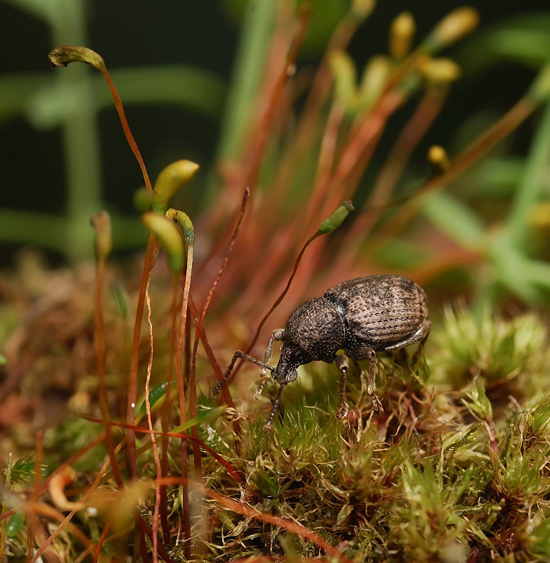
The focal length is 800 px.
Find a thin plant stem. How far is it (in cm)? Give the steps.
Pixel: (182, 396)
Edge pixels: (186, 246), (186, 557)
Apparent size = 557 - 246 = 311 px
True size: about 1.0 cm
Depth = focal length * true size / apparent size = 800 * 1.0 / 311 = 2.6 cm
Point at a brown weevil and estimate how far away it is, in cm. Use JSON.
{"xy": [344, 330], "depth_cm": 2.8}
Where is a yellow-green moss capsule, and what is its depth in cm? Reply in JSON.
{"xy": [166, 238], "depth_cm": 2.3}
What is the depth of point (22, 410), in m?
0.035
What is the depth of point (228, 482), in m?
0.027
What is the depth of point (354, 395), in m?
0.028
